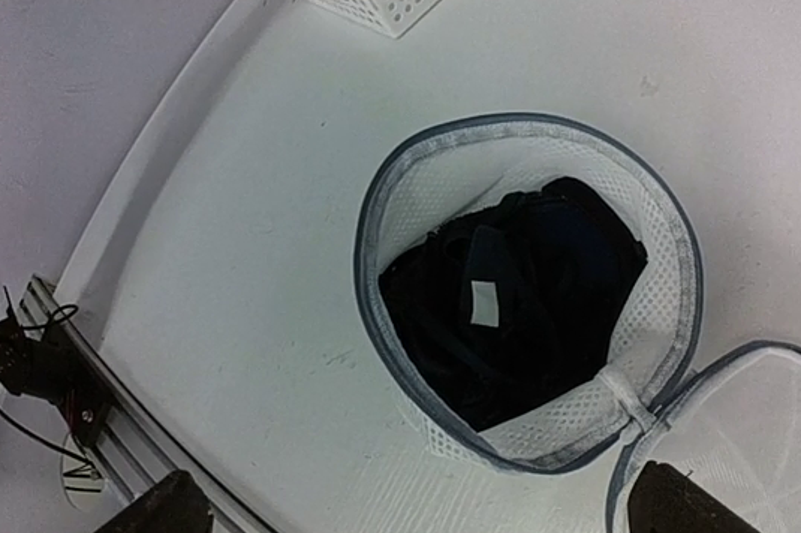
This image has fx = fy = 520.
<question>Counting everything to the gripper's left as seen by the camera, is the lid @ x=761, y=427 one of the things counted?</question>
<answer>no</answer>
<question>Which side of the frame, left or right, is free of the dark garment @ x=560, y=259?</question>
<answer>left</answer>
